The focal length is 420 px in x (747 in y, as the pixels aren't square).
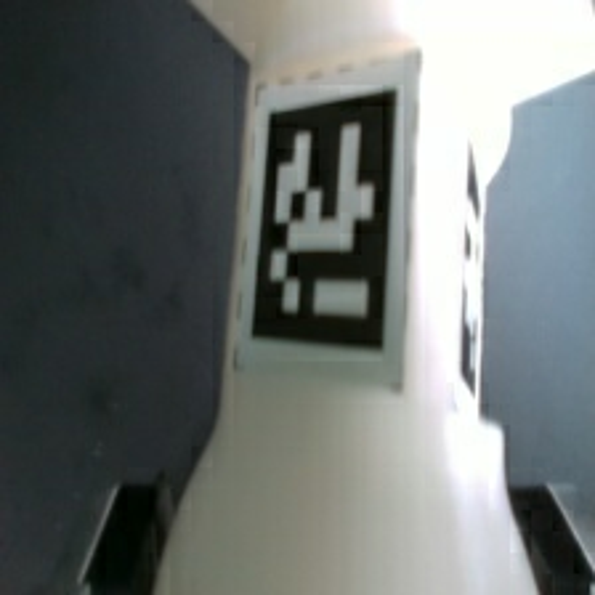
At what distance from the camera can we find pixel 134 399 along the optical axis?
7.33 inches

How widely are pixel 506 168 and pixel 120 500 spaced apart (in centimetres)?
19.9

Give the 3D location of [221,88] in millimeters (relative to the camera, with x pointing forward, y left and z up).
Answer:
(166, 32, 45)

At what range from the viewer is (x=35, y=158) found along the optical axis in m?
0.154

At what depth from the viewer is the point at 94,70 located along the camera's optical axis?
0.153 meters

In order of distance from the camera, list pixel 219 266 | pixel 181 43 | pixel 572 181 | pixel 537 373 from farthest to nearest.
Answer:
pixel 537 373 → pixel 572 181 → pixel 219 266 → pixel 181 43

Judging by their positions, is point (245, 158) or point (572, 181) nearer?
point (245, 158)

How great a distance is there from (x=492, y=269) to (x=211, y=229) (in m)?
0.148

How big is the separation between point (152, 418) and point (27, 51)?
95mm

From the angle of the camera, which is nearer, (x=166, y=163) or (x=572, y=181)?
(x=166, y=163)

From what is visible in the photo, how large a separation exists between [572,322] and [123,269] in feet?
0.813

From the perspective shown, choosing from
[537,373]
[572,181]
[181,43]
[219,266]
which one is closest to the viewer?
[181,43]

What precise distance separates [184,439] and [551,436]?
0.746 feet

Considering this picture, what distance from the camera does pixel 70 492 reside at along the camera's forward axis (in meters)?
0.188

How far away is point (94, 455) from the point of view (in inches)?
7.38

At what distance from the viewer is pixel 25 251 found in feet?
0.528

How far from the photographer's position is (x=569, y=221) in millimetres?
232

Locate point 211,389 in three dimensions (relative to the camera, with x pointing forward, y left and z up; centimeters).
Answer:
(19.5, 4.2, -2.5)

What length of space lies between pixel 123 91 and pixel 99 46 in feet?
0.037

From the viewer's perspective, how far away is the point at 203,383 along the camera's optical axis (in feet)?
0.635

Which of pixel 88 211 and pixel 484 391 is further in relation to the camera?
pixel 484 391

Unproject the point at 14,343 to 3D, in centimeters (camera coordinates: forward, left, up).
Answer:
(16.7, 11.4, -1.1)

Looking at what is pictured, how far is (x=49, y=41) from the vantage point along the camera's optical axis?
0.147 meters
